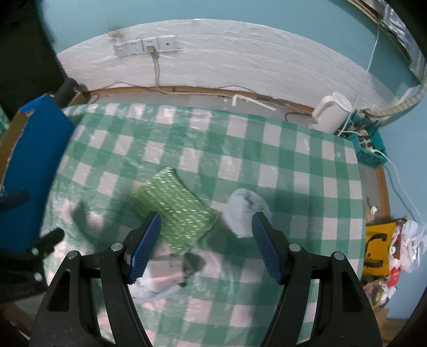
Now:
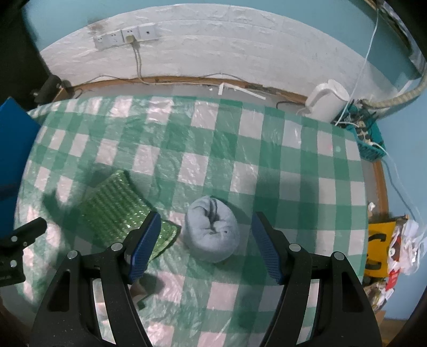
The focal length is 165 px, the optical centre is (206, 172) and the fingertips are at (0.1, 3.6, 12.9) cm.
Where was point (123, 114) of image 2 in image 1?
[167, 121]
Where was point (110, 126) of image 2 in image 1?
[155, 130]
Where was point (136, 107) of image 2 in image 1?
[179, 117]
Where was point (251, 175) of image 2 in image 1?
[273, 174]
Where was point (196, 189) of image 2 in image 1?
[233, 184]
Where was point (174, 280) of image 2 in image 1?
[214, 258]
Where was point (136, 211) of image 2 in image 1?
[186, 200]
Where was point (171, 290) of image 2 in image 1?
[211, 267]
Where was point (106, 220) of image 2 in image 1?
[157, 209]
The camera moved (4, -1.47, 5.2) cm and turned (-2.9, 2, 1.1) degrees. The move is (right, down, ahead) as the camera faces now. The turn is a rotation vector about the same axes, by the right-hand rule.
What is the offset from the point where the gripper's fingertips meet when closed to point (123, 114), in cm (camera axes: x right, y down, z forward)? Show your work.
Match in image 1: (167, 121)
Lens distortion: too large to triangulate
Depth by eye ≈ 19.5 cm
Right of the camera ≈ -11.4 cm
Down from the camera ≈ -7.9 cm
Offset = (right, down, depth) − fingertips = (-11.4, -7.9, 19.5) − (0.1, 3.6, 12.9) = (-11.5, -11.5, 6.6) cm
If I closed now, would that point be between the fingertips? no
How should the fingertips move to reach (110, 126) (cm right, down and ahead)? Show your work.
Match in image 1: (155, 130)
Lens distortion: too large to triangulate
Depth by eye ≈ 19.3 cm
Right of the camera ≈ -13.3 cm
Down from the camera ≈ -6.4 cm
Offset = (right, down, depth) − fingertips = (-13.3, -6.4, 19.3) − (0.1, 3.6, 12.9) = (-13.4, -10.0, 6.4) cm
If I closed now, would that point be between the fingertips? no
